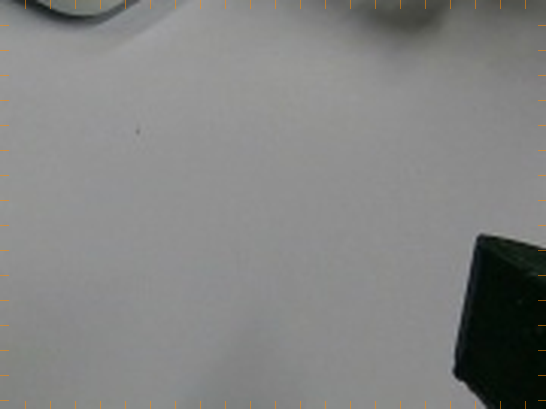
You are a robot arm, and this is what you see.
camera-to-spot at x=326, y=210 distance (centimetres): 24.6
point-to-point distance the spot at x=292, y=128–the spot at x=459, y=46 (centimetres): 14.4
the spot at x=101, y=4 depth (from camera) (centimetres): 28.1
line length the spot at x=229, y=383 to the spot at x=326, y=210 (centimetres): 8.6
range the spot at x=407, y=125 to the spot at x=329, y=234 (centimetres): 9.0
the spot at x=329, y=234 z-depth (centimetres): 23.7
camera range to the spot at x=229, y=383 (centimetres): 18.0
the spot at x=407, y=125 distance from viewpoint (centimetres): 30.4
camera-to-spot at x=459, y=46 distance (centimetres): 37.6
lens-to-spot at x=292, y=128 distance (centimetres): 27.5
